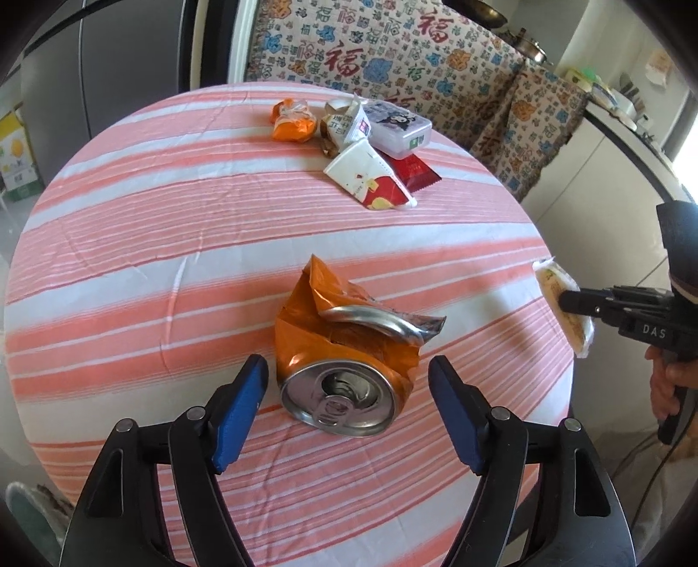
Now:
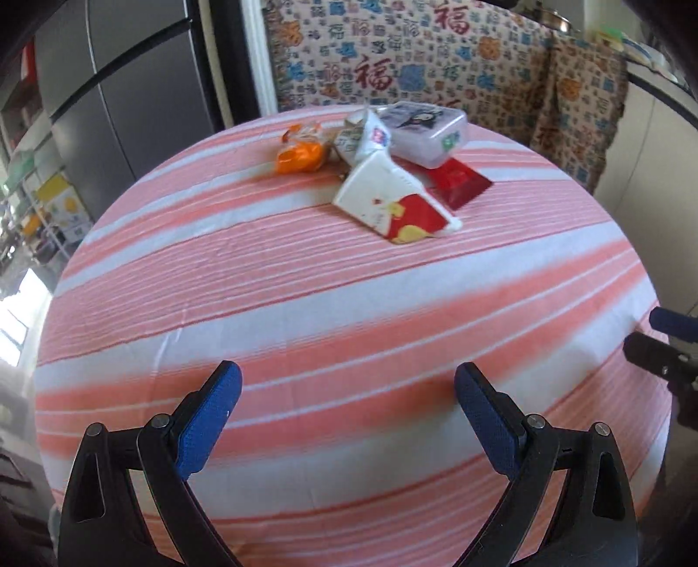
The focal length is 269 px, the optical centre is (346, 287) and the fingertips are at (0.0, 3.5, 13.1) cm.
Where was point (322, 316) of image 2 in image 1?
[322, 250]
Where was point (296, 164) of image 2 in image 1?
[294, 135]
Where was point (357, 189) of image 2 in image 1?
[345, 164]
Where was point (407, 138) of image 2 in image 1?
[383, 132]
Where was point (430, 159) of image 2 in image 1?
[397, 152]
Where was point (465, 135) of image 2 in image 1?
[427, 139]
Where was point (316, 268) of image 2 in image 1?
[313, 217]
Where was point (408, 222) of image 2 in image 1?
[379, 195]
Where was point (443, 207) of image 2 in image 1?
[405, 189]
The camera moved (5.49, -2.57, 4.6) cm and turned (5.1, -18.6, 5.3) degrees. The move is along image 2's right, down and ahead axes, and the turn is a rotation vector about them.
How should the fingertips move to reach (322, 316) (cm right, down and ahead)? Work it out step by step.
Same point in image 1: (322, 250)
Lens distortion: small
Corrected for the turn = (322, 250) rotated by (-5.1, 18.6, -5.3) degrees = (408, 272)
Shift in x = 408 - 322 = 86 px
Pixels from centre = 408 - 346 = 62 px
Depth = (focal length * move right - pixels from centre * move ahead) / shift = (269 * 5.49 - 62 * 4.6) / 86 = (1476.81 - 285.2) / 86 = 1191.61 / 86 = 13.9 cm
Right of the camera = (x - centre x) * depth / focal length = (322 - 346) * 13.9 / 269 = -1.2 cm
Down from the camera = (y - centre y) * depth / focal length = (316 - 287) * 13.9 / 269 = 1.5 cm
Offset = (right, down, depth) - fingertips = (-1.2, 1.5, 13.9) - (0.0, 3.5, 13.1) = (-1.2, -2.0, 0.8) cm
Between the fingers? maybe
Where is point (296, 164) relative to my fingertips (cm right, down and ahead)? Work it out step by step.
Same point in image 1: (294, 135)
Lens distortion: too large to triangulate
Depth by eye ≈ 20.4 cm
Right of the camera ≈ -4.1 cm
Down from the camera ≈ -10.2 cm
Offset = (right, down, depth) - fingertips = (-4.1, -10.2, 20.4) - (0.0, 3.5, 13.1) = (-4.1, -13.7, 7.3) cm
Between the fingers? no
